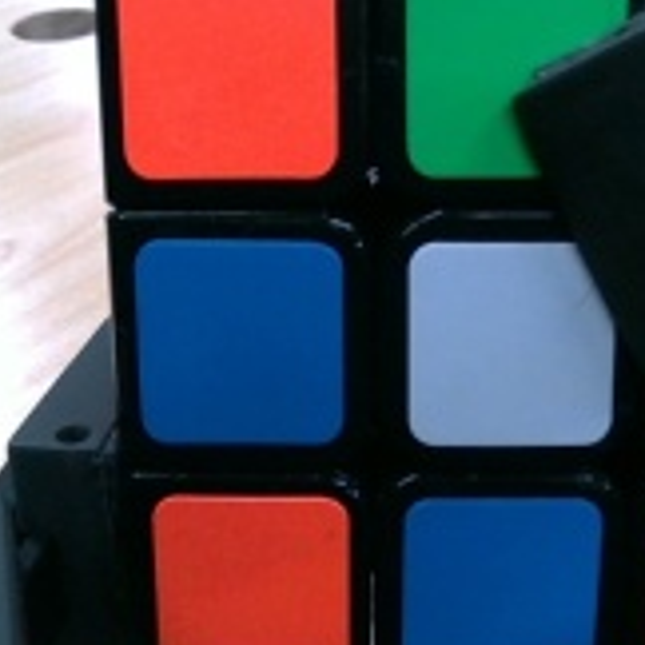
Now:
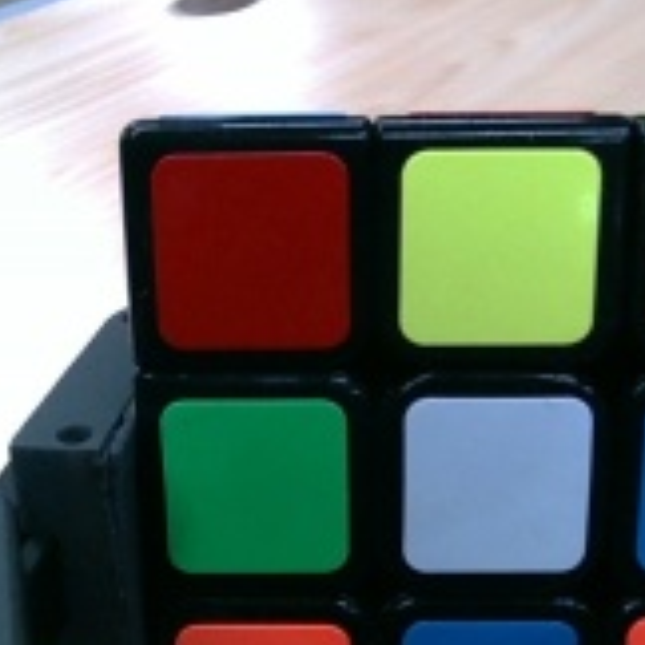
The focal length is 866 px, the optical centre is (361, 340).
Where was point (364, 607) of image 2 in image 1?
moved
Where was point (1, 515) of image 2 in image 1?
on the gripper
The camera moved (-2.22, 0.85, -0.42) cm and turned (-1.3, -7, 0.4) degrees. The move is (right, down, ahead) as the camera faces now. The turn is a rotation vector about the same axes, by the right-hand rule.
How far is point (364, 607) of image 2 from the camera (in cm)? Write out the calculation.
Match in image 1: it moved, so can't triangulate
Depth ≈ 7.9 cm
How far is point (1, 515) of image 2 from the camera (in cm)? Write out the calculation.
Match in image 1: it moves with the camera, so can't triangulate
Depth ≈ 7.1 cm
